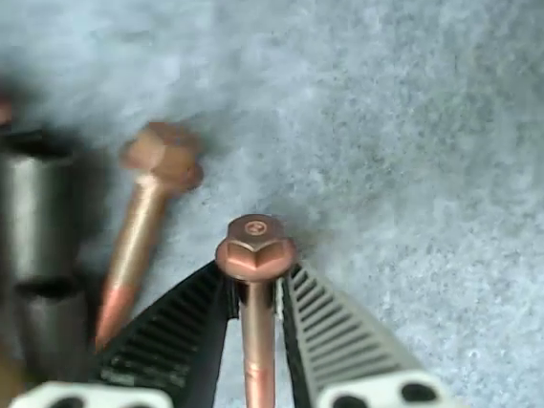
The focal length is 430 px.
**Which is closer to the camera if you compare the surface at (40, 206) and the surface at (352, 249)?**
surface at (40, 206)

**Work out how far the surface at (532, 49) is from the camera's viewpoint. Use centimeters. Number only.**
11.5

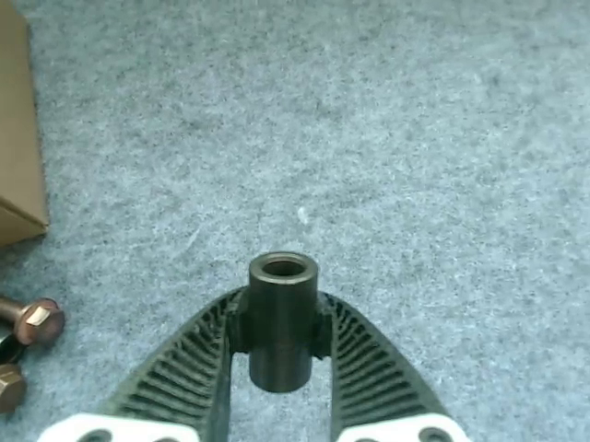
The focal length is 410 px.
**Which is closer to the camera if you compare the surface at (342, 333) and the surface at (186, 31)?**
surface at (342, 333)

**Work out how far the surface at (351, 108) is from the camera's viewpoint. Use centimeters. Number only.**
22.5

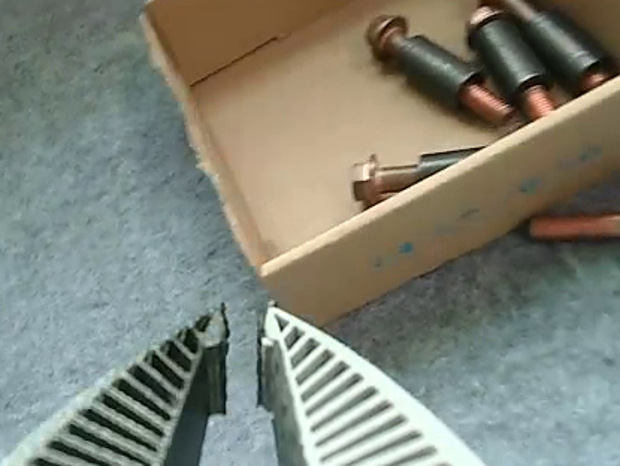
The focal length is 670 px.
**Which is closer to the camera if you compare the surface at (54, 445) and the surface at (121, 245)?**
surface at (54, 445)

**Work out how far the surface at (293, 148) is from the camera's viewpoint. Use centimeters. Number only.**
29.2

